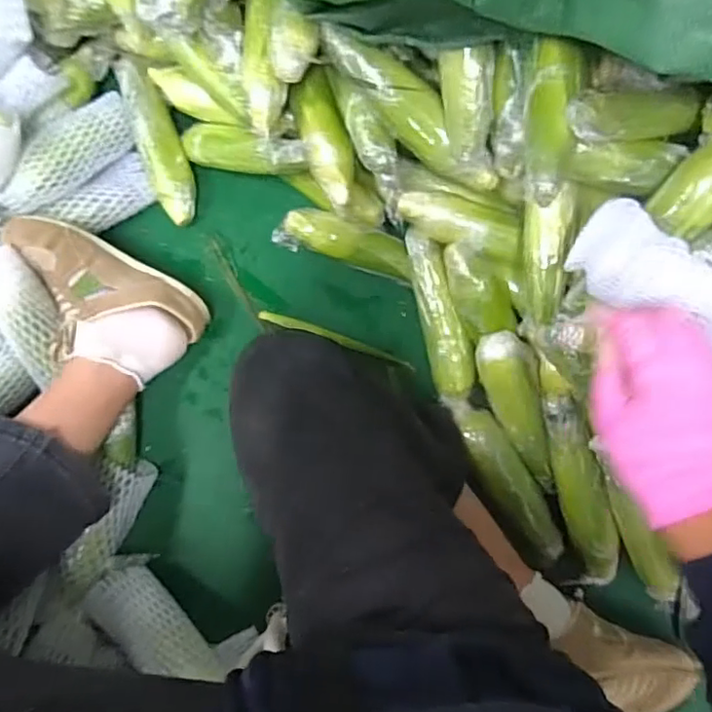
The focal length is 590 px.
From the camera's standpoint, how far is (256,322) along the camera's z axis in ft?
2.52

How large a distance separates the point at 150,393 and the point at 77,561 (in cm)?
21.5

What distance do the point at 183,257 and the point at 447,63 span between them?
408 millimetres

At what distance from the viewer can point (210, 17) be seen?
2.107ft

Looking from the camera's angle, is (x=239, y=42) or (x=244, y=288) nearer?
(x=239, y=42)

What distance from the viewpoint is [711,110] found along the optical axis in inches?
19.77

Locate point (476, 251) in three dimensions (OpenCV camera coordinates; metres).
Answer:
(0.133, -0.113, 0.653)

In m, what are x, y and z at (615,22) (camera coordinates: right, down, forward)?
(0.180, -0.230, 0.419)

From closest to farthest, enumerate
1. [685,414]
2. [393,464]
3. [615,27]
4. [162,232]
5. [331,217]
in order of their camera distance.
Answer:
[685,414] → [615,27] → [393,464] → [331,217] → [162,232]

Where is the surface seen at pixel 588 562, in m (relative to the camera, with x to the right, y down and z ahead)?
(0.275, 0.245, 0.686)

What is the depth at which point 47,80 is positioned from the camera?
727 millimetres

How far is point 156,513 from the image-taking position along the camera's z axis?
2.379 feet

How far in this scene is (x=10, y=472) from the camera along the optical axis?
0.57 meters

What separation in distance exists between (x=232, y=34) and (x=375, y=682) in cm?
63.7

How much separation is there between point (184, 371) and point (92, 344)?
0.12 metres

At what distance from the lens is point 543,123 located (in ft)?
1.65

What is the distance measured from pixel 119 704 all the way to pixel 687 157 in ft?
2.21

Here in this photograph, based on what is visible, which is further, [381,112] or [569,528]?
[569,528]

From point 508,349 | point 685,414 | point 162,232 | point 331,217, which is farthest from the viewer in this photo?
point 162,232

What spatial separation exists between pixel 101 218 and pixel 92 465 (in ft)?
1.04

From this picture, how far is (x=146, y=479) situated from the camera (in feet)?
2.35

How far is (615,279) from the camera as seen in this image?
53.1 cm
